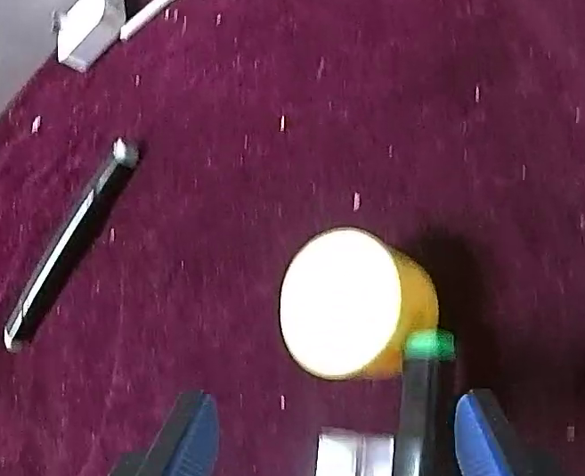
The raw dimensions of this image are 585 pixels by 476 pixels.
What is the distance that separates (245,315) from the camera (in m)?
0.21

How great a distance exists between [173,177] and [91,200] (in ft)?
0.17

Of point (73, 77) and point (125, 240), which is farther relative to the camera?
point (73, 77)

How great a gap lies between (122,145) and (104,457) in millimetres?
154

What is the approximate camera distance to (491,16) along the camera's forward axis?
17.3 cm

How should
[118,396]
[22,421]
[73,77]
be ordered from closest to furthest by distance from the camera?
[118,396], [22,421], [73,77]

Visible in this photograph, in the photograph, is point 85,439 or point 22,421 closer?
point 85,439

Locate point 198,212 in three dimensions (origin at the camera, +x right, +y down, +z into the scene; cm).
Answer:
(-4.1, -1.1, 23.6)

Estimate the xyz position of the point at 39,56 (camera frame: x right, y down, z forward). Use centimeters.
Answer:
(-19.6, -14.0, 37.3)

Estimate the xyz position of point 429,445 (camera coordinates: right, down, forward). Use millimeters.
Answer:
(35, 53, 130)

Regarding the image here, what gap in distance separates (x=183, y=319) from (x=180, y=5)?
0.599 ft

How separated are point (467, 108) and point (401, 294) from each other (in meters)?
0.07

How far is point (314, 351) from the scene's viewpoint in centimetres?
14.7

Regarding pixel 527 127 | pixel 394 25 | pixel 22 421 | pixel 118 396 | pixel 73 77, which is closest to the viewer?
pixel 527 127

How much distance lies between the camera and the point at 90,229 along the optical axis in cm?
27.5

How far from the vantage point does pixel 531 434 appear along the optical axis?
0.14 m

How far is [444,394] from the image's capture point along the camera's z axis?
0.14 metres

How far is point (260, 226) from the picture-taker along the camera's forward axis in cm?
21.3

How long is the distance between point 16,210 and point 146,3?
167 millimetres

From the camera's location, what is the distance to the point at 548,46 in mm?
156

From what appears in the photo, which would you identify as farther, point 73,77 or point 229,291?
point 73,77

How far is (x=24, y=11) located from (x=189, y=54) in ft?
0.54

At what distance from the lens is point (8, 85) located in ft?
1.27
